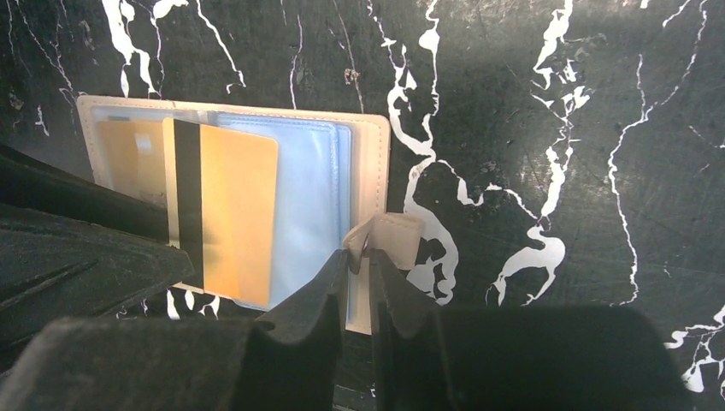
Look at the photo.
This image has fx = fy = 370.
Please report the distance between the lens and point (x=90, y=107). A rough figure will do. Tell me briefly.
Close to 7 inches.
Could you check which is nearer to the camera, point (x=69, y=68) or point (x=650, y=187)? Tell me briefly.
Should be point (x=650, y=187).
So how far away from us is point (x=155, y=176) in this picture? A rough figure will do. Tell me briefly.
7 inches.
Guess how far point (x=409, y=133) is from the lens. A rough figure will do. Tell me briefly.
6 inches from the camera.
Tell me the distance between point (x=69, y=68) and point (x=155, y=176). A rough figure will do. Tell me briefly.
Somewhere around 3 inches.
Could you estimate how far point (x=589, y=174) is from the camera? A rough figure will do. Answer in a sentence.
It's about 5 inches away.
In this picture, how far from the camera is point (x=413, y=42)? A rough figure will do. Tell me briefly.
Looks like 5 inches.
